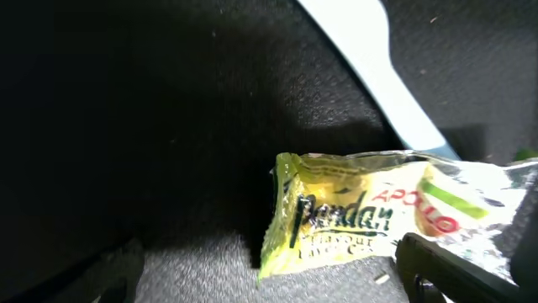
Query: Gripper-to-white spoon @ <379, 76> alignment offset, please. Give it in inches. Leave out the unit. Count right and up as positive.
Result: (+1.8, +2.0)
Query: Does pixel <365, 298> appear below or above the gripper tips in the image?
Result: Below.
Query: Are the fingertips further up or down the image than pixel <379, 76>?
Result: Down.
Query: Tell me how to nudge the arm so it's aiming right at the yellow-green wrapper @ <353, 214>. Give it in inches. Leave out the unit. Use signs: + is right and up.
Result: (+1.3, +0.1)
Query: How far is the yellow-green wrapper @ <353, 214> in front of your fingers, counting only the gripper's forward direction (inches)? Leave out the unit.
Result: 0.6
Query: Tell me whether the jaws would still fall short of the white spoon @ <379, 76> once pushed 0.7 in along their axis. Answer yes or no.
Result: Yes.
